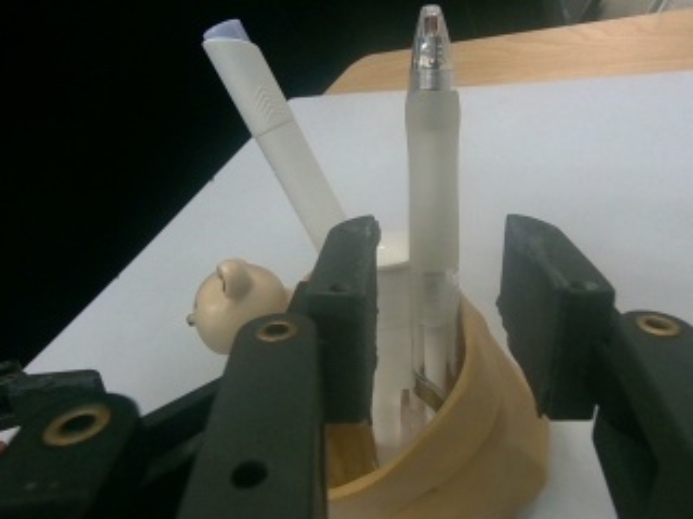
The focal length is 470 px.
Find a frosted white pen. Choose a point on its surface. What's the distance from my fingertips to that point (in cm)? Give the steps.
Where the fingertips would meet: pixel (443, 295), depth ≈ 11.2 cm
Frosted white pen: pixel (237, 57), depth ≈ 11.8 cm
Forward = object depth − fingertip depth = 11.8 − 11.2 = 0.6 cm
Right of the fingertips ≈ -5.1 cm
Down from the fingertips ≈ -6.0 cm
Distance = √(forward² + right² + down²) = √(0.6² + (-5.1)² + (-6.0)²) = 7.9 cm
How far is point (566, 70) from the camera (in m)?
0.331
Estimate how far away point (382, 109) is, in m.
0.382
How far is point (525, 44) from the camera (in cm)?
38.1
